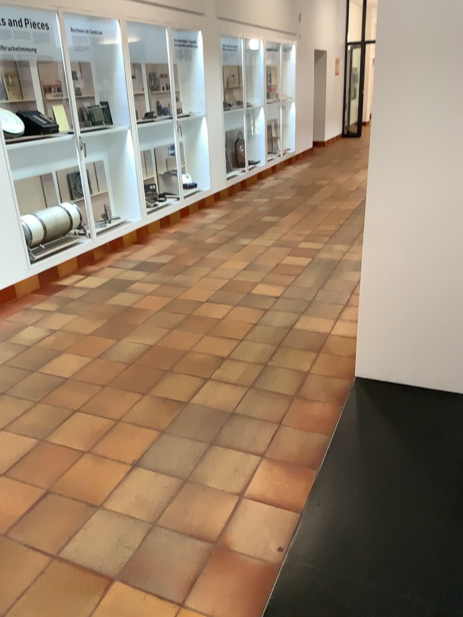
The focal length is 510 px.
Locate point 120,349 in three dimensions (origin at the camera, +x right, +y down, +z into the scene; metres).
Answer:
(-0.69, 0.30, 3.23)

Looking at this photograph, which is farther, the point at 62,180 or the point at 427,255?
the point at 62,180

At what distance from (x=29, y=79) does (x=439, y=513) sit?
4393 millimetres

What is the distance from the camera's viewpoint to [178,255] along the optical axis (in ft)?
16.3

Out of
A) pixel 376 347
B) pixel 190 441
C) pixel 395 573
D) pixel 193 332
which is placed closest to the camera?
pixel 395 573

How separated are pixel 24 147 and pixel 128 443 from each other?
2.99 meters

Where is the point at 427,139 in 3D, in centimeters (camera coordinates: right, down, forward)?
(85, -70, 221)

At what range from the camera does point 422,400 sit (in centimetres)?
256

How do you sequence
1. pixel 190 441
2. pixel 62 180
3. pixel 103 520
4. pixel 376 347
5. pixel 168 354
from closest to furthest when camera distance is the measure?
pixel 103 520 → pixel 190 441 → pixel 376 347 → pixel 168 354 → pixel 62 180

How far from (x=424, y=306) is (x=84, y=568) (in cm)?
184

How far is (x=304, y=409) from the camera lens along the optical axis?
2555mm

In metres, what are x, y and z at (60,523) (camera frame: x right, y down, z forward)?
(-0.64, 0.83, 1.93)

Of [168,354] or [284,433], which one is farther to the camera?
[168,354]

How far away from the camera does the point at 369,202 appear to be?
7.96ft

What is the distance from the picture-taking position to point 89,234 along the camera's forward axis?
196 inches

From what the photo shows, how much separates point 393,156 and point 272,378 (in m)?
1.30

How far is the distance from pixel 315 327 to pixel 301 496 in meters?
1.53

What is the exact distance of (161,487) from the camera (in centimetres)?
209

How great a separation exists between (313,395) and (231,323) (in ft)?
3.31

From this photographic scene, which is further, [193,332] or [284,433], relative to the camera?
[193,332]

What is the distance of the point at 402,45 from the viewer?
2.14 meters

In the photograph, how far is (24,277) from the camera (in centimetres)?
416

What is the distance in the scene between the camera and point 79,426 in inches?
98.3
